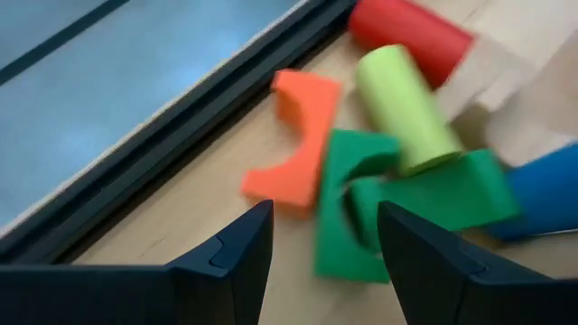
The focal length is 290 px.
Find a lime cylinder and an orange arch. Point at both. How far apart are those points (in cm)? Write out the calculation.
Lime cylinder: pixel (402, 104), depth ~ 12.9 cm
Orange arch: pixel (315, 144), depth ~ 12.0 cm
Offset across the image ~ 4.3 cm
Depth offset = 12.9 - 12.0 = 0.9 cm
Total distance = sqrt(offset across the image**2 + depth offset**2) = sqrt(4.3**2 + 0.9**2) = 4.4 cm
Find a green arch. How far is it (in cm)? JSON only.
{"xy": [349, 203], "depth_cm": 12.1}
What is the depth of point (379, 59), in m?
0.136
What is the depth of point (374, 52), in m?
0.138
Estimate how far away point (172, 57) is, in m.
0.993
